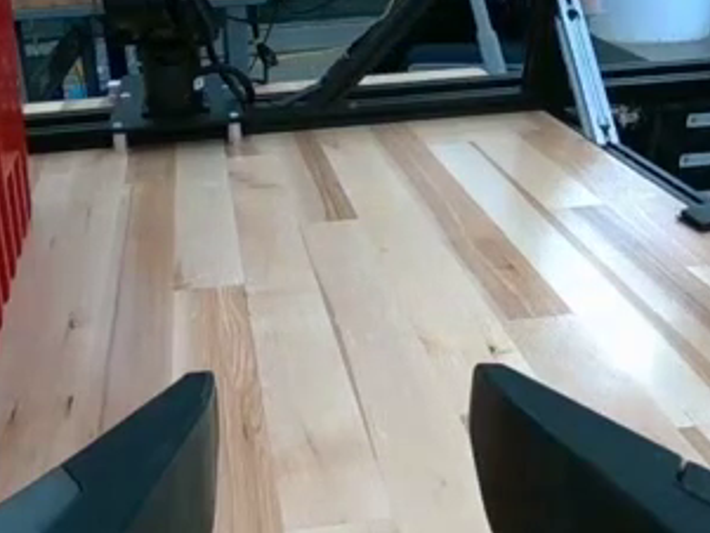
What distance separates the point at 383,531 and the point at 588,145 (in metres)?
0.49

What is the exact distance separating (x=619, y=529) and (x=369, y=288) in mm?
396

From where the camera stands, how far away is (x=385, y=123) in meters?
0.77

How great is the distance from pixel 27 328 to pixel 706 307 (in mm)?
386

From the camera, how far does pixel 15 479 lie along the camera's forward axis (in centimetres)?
31.5

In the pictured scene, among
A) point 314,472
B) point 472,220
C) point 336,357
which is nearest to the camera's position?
point 314,472

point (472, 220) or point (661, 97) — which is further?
point (661, 97)

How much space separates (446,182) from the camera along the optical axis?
62.4 cm

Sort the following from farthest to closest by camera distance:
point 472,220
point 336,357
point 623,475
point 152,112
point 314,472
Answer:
point 152,112, point 472,220, point 336,357, point 314,472, point 623,475

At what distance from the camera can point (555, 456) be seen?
83mm

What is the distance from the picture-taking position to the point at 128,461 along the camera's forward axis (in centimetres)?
7.3

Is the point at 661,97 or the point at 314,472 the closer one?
the point at 314,472

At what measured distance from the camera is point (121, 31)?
2.222 ft

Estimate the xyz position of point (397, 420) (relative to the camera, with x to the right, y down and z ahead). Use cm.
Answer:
(1.9, 7.1, 35.6)

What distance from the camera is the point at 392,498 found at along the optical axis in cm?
31.2

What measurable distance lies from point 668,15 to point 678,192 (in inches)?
136.69

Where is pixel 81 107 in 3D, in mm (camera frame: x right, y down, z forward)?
(-285, -166, 773)

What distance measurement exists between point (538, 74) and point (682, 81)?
162 millimetres

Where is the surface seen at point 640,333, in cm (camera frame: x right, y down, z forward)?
(15.2, 3.6, 42.4)

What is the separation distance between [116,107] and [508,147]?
1.253 ft

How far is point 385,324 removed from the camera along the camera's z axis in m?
0.43

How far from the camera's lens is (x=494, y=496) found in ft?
0.32

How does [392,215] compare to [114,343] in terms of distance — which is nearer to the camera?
[114,343]
